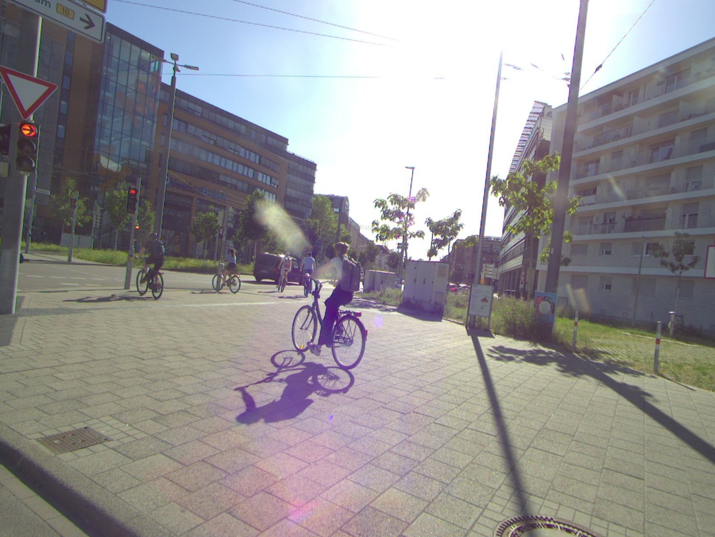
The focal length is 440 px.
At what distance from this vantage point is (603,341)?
1325 cm

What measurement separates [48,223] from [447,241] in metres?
56.1

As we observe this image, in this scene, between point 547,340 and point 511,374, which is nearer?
point 511,374

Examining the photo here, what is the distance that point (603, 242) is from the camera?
40.4 metres

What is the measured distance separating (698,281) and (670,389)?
32.8 meters

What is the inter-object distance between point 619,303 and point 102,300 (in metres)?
40.5

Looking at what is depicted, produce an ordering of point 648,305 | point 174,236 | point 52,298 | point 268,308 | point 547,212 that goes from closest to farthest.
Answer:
point 52,298 < point 268,308 < point 547,212 < point 648,305 < point 174,236

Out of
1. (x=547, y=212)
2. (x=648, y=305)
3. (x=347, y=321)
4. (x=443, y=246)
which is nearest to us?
(x=347, y=321)

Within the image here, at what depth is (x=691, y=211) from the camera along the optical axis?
32.9 m

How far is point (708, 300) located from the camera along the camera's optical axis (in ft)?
102

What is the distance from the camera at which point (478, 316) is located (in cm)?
1270

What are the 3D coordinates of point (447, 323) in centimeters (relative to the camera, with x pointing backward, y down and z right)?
(-1346, 164, 278)

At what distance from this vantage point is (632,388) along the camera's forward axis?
6.52 metres

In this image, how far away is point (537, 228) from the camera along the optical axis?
16.3 m

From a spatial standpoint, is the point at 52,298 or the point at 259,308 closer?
the point at 52,298

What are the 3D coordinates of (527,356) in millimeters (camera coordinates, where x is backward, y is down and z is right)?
(-8561, 1682, 3398)

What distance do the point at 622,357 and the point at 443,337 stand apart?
13.6 ft

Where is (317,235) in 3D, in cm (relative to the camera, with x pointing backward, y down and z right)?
(-4764, -344, -418)

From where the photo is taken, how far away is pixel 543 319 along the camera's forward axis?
37.8ft

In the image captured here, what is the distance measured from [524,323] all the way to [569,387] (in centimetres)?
581

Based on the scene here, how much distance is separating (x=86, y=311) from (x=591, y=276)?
43212 mm

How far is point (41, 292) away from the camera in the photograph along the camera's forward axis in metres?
11.8

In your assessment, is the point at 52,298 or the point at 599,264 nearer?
the point at 52,298
